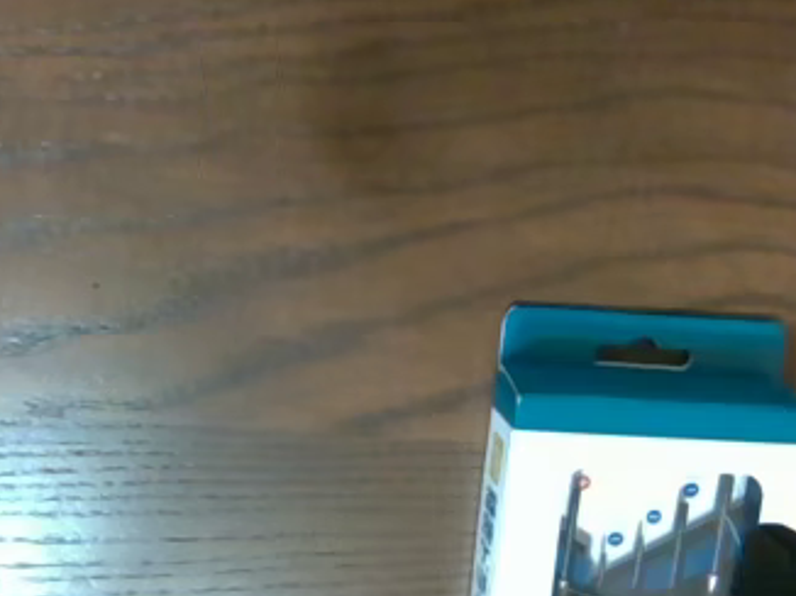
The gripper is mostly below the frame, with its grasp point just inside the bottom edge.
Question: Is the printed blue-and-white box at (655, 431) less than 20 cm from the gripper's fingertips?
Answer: Yep.

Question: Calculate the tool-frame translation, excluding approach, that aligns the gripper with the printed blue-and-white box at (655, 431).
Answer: Right by 7.2 cm, down by 3.3 cm.

